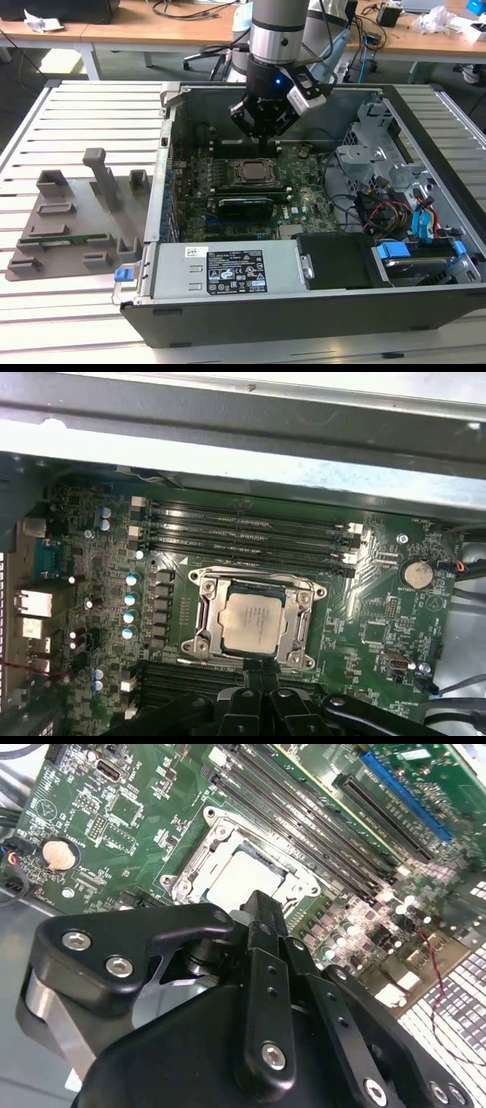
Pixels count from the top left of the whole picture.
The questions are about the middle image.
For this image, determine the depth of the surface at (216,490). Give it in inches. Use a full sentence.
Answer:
The surface at (216,490) is at a depth of 8.7 in.
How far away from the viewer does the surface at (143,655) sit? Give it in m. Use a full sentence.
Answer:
In camera coordinates, the surface at (143,655) has a depth of 0.237 m.
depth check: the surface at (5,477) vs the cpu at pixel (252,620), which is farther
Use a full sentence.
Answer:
Of the pair the surface at (5,477) and the cpu at pixel (252,620), the one farther out is the cpu at pixel (252,620).
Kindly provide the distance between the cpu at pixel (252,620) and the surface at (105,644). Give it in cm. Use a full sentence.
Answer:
The distance separating the cpu at pixel (252,620) and the surface at (105,644) is roughly 11.9 cm.
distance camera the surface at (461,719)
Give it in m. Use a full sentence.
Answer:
From the viewpoint of this photo, the surface at (461,719) is 0.238 m away.
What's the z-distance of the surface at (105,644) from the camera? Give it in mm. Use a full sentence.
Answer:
From the lens, the surface at (105,644) is about 237 mm away.
